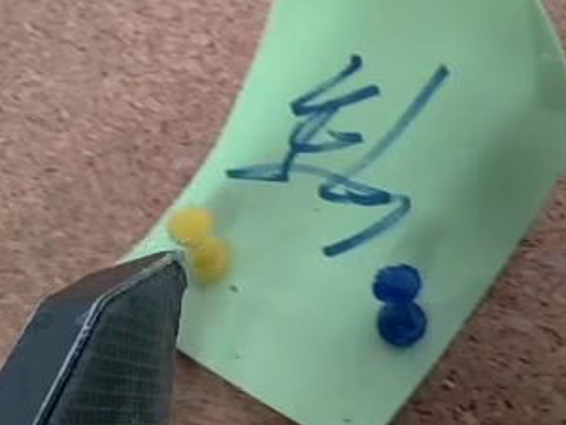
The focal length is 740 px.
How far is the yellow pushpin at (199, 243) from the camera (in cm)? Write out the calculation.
Real size ≈ 1.2 cm
Edge pixels: (182, 210), (219, 280)
Size in the image = sqrt((219 - 182)^2 + (280 - 210)^2) = 79 px
Distance from the camera = focal length * real size / size in the image = 740 * 1.2 / 79 = 11.2 cm
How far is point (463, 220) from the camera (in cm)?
11.8
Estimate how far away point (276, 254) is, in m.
0.117
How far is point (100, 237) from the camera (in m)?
0.123
